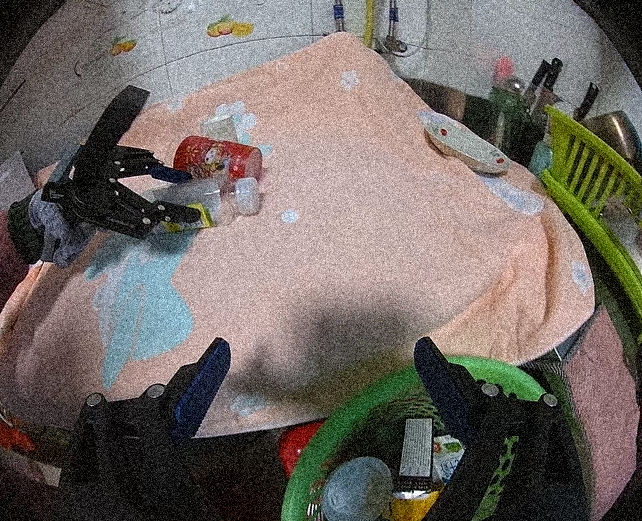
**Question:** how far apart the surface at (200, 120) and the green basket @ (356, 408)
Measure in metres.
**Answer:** 0.562 meters.

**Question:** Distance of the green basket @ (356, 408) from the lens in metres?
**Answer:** 0.168 meters.

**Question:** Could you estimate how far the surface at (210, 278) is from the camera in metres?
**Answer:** 0.209 meters.

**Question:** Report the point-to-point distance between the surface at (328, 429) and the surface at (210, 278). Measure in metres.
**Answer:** 0.163 meters.

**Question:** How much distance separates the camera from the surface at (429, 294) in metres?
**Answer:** 0.186 meters.

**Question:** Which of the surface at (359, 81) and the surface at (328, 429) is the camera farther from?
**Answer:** The surface at (359, 81).

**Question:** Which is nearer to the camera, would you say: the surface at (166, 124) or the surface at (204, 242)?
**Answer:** The surface at (204, 242).

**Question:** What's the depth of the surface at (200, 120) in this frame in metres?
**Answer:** 0.404 meters.

